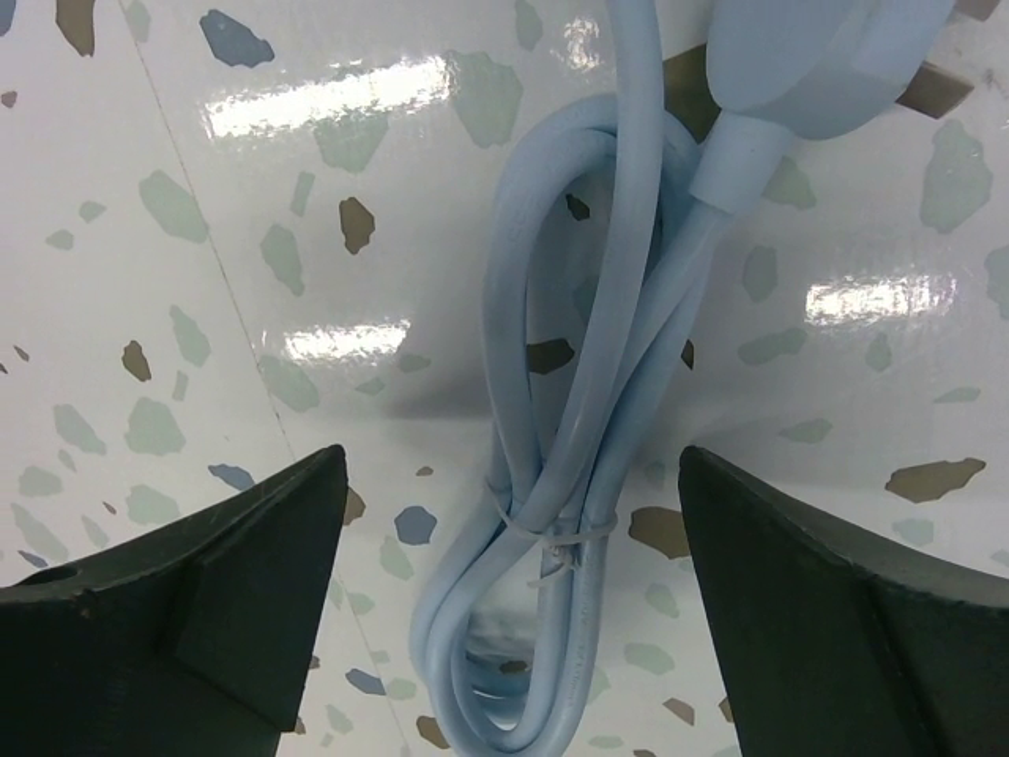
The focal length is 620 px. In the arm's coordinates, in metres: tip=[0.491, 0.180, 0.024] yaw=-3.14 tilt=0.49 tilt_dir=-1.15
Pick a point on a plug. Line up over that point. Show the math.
Plug: at (807, 70)
Where the gripper would land: (511, 462)
Gap right in the picture ~ 0.047 m
Gap up in the picture ~ 0.083 m
Picture right, in the arm's axes = (cos(yaw), sin(yaw)) = (cos(-3.14), sin(-3.14)) = (-1.000, -0.002)
Picture up, in the arm's axes = (-sin(yaw), cos(yaw)) = (0.002, -1.000)
Move = gap right * picture right + gap up * picture up = 0.047 * (-1.000, -0.002) + 0.083 * (0.002, -1.000) = (-0.047, -0.083) m
New position = tip + move = (0.491, 0.180) + (-0.047, -0.083) = (0.444, 0.097) m
Length of the move = sqrt((-0.047)**2 + (-0.083)**2) = 0.095 m
Lined up before moving (within 0.02 m)? 0.095 >= 0.02, so no
